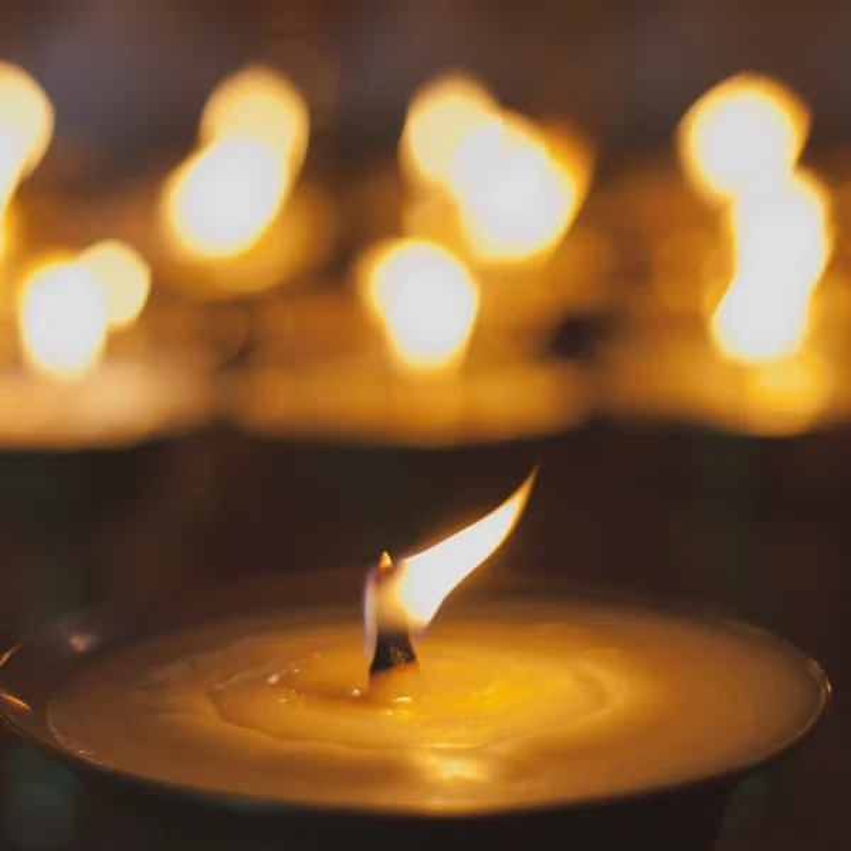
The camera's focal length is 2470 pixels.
true width of the candle wick located at (x=389, y=626) - 0.3 centimeters.
farther from camera (the candle wick located at (x=389, y=626) vs the blurred candle holder located at (x=409, y=365)) - The blurred candle holder.
longest extent of the lit candle located at (x=431, y=695) - 8.4 centimeters.
the lit candle located at (x=431, y=695) depth estimate - 25.4 centimeters.
length estimate for the blurred candle holder located at (x=409, y=365) - 6.8 centimeters.
